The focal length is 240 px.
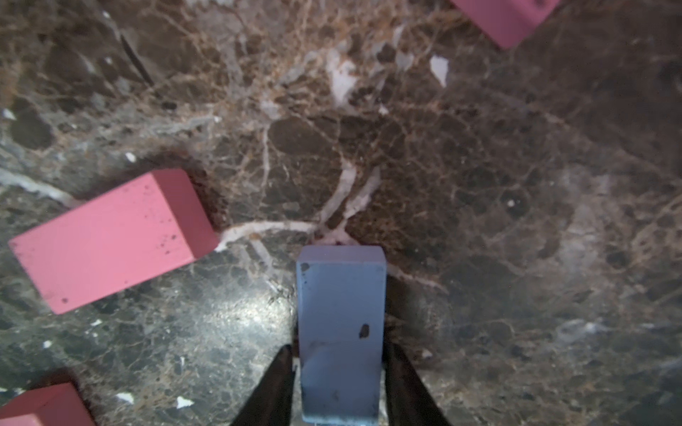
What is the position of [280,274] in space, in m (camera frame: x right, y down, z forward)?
(-0.022, 0.020, 0.092)

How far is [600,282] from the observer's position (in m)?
0.084

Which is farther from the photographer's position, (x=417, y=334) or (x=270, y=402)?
(x=417, y=334)

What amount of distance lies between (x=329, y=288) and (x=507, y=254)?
6.4 cm

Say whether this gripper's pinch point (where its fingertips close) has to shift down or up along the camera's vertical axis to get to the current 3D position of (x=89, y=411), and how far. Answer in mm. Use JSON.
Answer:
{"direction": "down", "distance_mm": 35}

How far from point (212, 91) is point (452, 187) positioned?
3.37 inches

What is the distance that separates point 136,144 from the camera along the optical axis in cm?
8.5

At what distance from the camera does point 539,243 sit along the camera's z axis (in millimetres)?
83

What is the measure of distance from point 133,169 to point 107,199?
0.054ft

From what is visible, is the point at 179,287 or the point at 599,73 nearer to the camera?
the point at 599,73

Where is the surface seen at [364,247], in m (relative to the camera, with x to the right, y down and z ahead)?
(0.009, 0.009, 0.084)

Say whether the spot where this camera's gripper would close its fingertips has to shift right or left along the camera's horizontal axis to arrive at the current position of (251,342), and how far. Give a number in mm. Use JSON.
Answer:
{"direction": "left", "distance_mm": 36}

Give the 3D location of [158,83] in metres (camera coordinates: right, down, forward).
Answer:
(-0.060, -0.042, 0.079)

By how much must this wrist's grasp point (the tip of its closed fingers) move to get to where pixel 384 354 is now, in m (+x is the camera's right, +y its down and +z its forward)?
(0.018, 0.000, 0.000)

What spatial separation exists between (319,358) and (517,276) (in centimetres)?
7.5

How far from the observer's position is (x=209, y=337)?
0.100 meters

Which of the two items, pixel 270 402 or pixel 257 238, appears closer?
pixel 270 402

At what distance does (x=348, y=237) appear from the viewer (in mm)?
87

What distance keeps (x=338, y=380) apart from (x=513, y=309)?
0.225 feet

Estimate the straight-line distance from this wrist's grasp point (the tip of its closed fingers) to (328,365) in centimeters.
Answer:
1.4

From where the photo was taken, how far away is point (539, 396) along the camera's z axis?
0.315 ft

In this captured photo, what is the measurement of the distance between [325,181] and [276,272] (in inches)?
1.48

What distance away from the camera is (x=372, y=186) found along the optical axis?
8.3 cm

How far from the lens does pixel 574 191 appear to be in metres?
0.078

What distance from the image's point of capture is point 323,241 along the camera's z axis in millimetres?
88
